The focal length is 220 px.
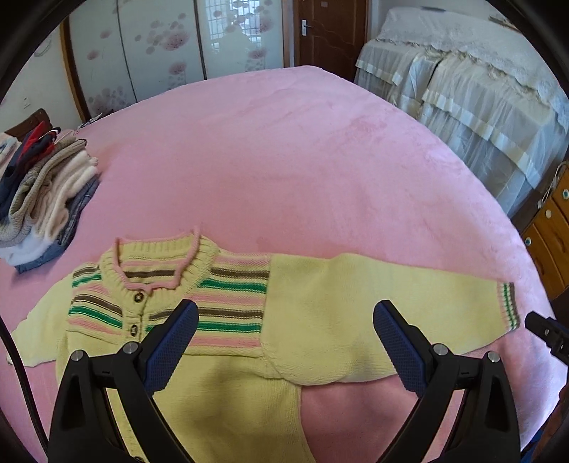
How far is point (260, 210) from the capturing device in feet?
0.885

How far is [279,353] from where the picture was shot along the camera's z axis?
15.7 centimetres

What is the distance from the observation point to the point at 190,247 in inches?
9.28

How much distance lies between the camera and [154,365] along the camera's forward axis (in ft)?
0.202

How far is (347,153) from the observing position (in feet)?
1.115

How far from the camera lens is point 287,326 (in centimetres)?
17.2

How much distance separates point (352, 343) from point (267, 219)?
167 millimetres

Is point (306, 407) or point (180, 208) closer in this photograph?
point (306, 407)

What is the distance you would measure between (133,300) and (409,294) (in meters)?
0.282

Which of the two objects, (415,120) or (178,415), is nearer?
(178,415)

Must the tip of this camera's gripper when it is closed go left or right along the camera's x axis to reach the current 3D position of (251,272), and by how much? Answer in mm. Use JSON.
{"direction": "left", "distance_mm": 31}

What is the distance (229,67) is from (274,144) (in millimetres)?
1749

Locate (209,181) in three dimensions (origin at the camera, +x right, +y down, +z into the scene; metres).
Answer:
(-0.113, -0.091, 0.313)

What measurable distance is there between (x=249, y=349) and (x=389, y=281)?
0.139 meters

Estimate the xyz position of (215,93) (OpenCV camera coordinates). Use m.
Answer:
(-0.278, -0.602, 0.710)

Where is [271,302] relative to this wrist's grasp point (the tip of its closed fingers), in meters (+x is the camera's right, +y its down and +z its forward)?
(-0.010, 0.019, 0.057)

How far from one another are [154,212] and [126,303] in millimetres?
150

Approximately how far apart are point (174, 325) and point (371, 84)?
181.2 cm

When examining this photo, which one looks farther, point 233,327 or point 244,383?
point 233,327

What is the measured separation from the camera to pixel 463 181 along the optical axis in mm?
300

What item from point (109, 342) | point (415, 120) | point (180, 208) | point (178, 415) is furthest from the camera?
point (415, 120)

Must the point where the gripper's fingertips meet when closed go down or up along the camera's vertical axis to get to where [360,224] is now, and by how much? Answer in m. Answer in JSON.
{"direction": "up", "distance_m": 0.054}

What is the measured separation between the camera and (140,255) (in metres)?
0.225

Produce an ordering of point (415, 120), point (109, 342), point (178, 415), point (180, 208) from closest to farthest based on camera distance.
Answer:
point (178, 415)
point (109, 342)
point (180, 208)
point (415, 120)

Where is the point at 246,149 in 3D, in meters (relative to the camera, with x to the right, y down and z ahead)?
(-0.067, -0.165, 0.366)

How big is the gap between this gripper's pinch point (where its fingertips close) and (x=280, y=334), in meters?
0.056

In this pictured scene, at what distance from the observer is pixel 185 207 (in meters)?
0.283
